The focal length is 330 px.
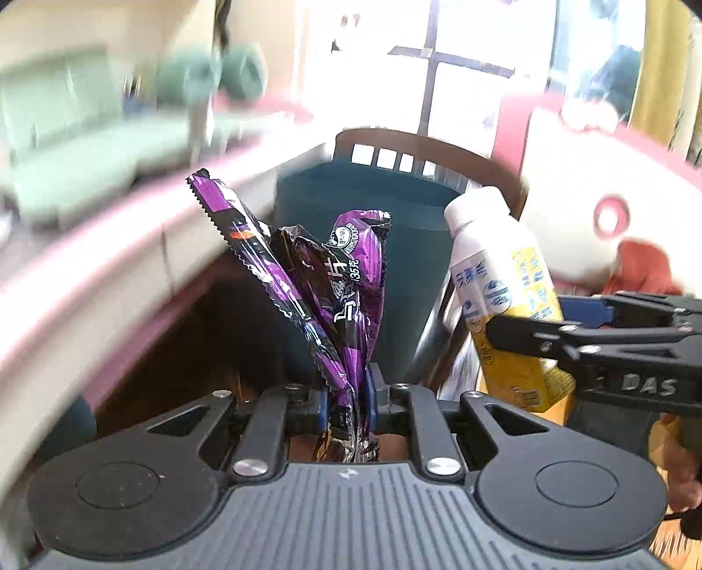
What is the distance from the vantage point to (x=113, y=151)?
1.015 feet

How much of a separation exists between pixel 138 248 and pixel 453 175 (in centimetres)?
54.1

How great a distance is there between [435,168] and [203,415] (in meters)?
0.633

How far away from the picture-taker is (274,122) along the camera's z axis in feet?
1.758

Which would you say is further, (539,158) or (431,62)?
(431,62)

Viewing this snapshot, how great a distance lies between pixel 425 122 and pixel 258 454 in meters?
2.514

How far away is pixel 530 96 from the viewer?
534mm

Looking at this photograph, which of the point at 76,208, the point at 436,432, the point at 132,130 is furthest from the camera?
the point at 132,130

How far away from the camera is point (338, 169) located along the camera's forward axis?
482 millimetres

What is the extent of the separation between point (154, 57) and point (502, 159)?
90.2 cm

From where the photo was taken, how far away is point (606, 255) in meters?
0.615

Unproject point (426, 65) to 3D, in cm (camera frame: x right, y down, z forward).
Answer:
(55.3, -162.2, 187.1)

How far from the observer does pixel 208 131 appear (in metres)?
0.351

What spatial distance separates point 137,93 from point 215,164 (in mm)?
509

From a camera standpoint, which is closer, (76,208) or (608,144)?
(76,208)

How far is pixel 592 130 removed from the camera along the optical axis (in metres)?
0.508

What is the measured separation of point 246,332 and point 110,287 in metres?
0.319

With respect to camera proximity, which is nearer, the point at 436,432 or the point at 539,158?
the point at 436,432

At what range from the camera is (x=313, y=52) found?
731 millimetres

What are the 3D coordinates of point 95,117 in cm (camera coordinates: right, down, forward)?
(-55.1, -38.4, 47.2)

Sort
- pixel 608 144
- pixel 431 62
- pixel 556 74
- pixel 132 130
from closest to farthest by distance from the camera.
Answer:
pixel 132 130 → pixel 608 144 → pixel 556 74 → pixel 431 62

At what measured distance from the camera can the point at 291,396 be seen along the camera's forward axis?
10.0 centimetres

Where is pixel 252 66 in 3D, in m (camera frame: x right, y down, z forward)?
(-0.122, -0.287, 0.327)
